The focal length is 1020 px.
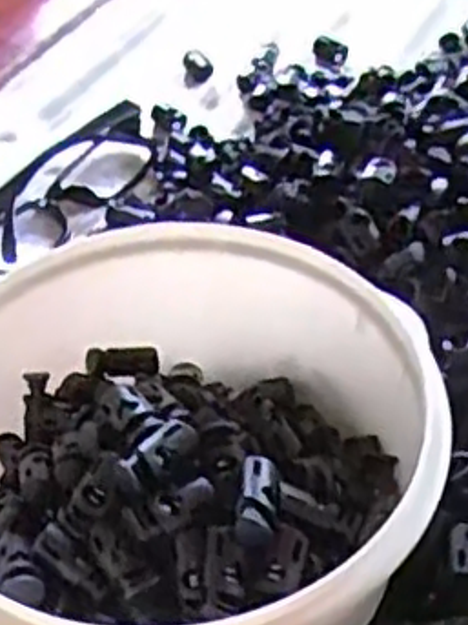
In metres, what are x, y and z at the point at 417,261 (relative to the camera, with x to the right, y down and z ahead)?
(0.066, -0.018, 0.388)

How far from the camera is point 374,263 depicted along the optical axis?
15.53 inches

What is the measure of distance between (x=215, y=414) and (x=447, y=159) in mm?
159

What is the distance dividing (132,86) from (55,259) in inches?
10.92

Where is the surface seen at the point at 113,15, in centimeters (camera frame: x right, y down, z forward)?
(-7.8, -18.6, 66.8)

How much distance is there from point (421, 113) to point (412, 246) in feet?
0.279

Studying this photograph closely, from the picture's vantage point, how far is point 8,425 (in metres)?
0.365

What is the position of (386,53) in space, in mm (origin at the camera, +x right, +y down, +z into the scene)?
(87, -148, 631)

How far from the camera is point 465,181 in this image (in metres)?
0.406

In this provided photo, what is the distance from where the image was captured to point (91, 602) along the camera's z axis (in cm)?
29.0

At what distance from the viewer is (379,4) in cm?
66.8

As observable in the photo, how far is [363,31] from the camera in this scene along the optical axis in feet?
2.114

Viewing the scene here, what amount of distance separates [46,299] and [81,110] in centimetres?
25.0

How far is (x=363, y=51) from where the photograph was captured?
630mm

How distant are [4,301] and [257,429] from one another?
0.099 metres

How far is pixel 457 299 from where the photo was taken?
373 mm

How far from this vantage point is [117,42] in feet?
2.094
